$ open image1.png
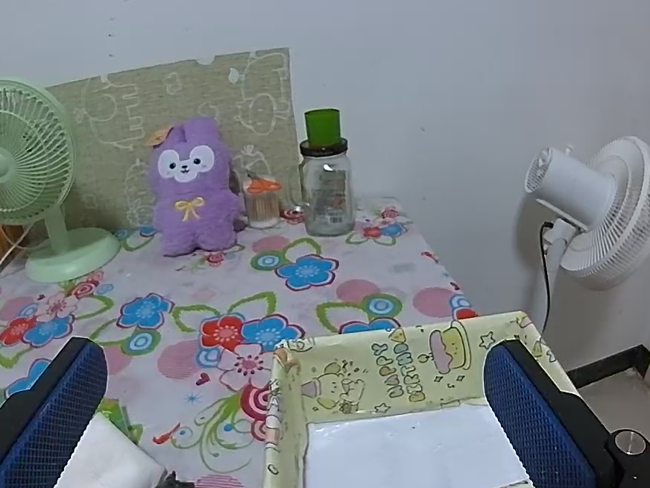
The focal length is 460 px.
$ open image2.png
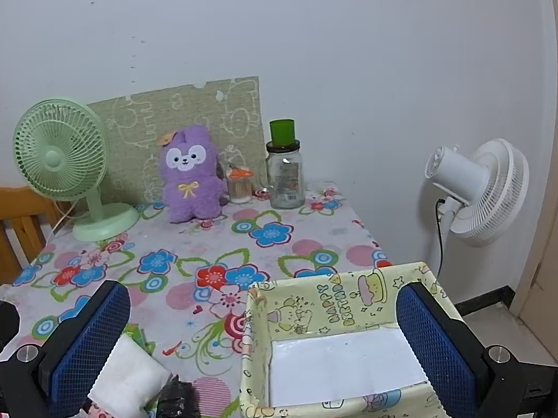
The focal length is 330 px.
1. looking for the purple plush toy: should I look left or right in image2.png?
Left
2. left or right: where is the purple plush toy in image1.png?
Left
